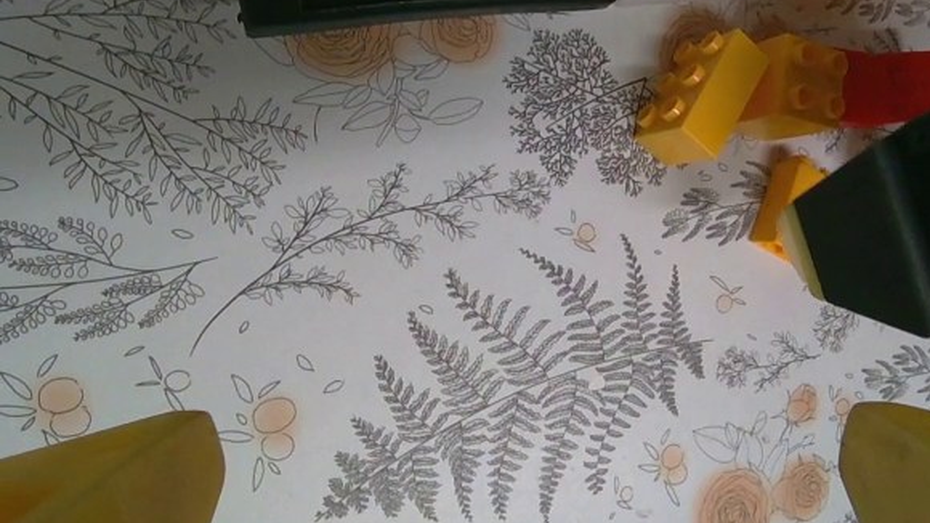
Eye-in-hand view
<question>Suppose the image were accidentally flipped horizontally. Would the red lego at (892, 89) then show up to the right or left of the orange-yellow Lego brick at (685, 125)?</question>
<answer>left</answer>
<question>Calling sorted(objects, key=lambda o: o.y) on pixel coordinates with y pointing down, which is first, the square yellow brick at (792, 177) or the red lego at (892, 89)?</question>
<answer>the red lego</answer>
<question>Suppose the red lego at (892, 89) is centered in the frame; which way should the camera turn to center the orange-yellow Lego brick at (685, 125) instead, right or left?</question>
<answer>left</answer>
